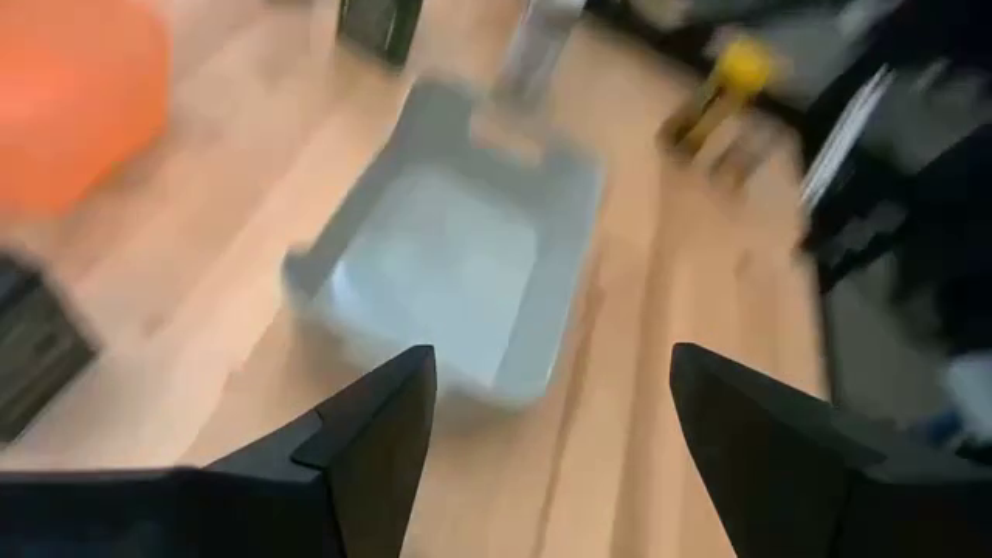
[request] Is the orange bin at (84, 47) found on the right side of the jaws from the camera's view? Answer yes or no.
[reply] No.
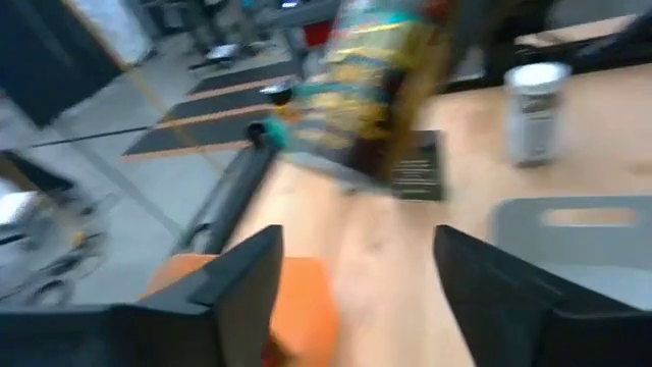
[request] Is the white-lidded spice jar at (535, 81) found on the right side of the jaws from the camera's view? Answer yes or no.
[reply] Yes.
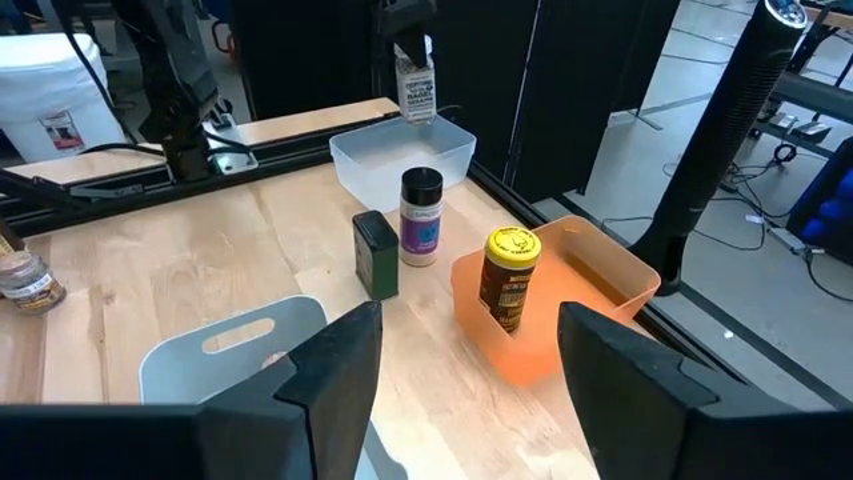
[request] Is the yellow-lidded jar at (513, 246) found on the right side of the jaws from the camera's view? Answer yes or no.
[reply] Yes.
